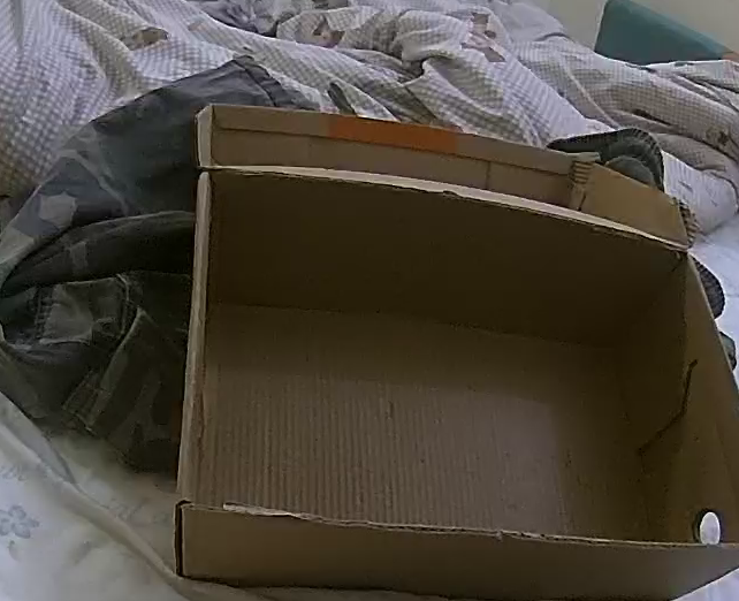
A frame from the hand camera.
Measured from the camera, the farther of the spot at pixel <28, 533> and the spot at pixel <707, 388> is the spot at pixel <707, 388>.
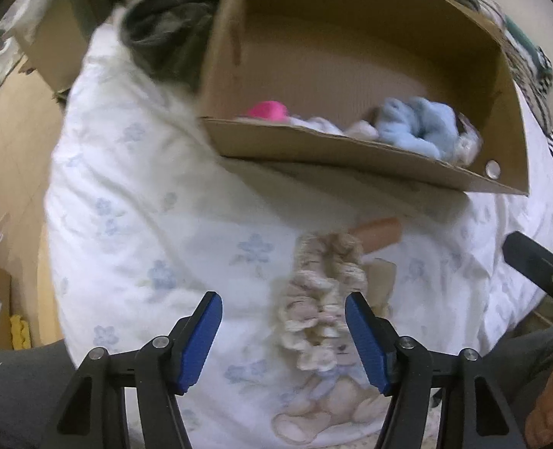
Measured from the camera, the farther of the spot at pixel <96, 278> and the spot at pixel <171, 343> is the spot at pixel <96, 278>.
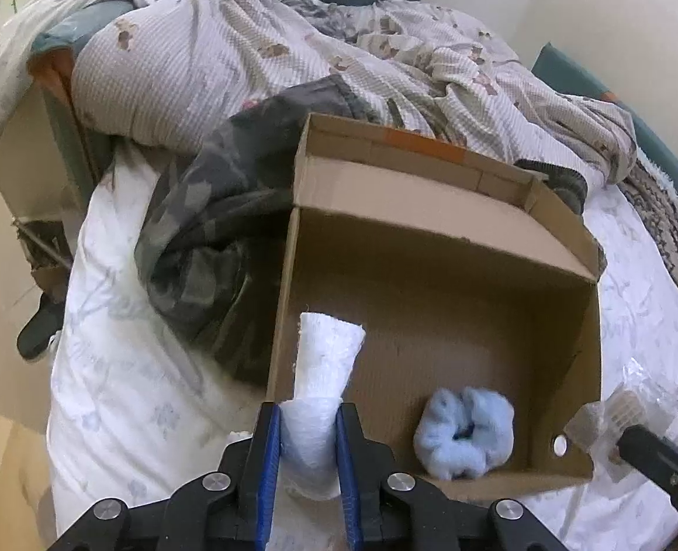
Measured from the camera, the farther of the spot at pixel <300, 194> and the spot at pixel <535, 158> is the spot at pixel <535, 158>.
